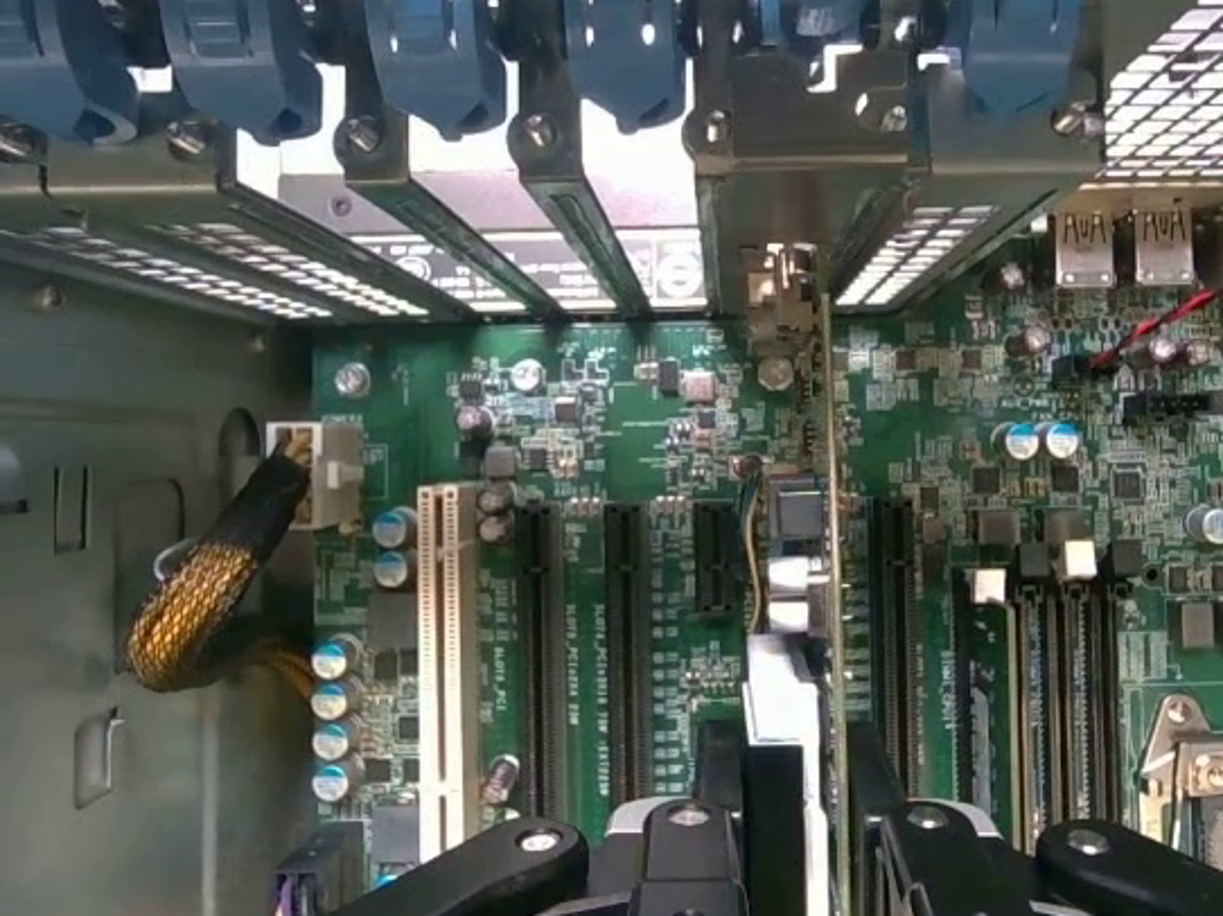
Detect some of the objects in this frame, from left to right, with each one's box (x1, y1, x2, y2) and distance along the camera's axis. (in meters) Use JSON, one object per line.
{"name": "white power connector", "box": [266, 422, 363, 530], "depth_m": 0.194}
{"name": "white expansion slot", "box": [417, 483, 481, 862], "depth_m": 0.197}
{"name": "black expansion slot", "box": [514, 503, 571, 821], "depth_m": 0.208}
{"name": "black memory slot", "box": [602, 503, 652, 808], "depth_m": 0.209}
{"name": "black expansion slot", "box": [693, 499, 740, 618], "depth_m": 0.207}
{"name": "black expansion slot", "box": [869, 496, 918, 792], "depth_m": 0.207}
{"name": "black memory slot", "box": [952, 571, 975, 803], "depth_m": 0.209}
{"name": "black memory slot", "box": [1040, 584, 1079, 823], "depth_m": 0.206}
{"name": "black memory slot", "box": [1083, 582, 1121, 821], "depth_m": 0.206}

